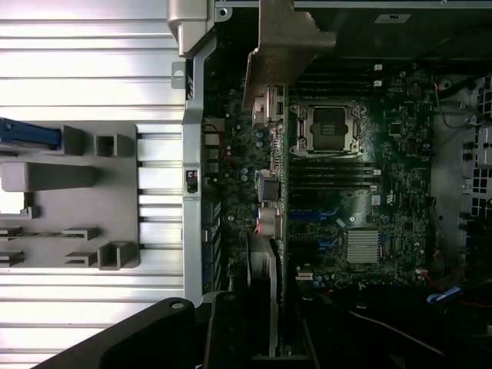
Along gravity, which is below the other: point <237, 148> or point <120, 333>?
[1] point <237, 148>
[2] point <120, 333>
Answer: [1]
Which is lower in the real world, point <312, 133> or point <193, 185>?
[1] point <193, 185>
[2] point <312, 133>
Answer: [2]
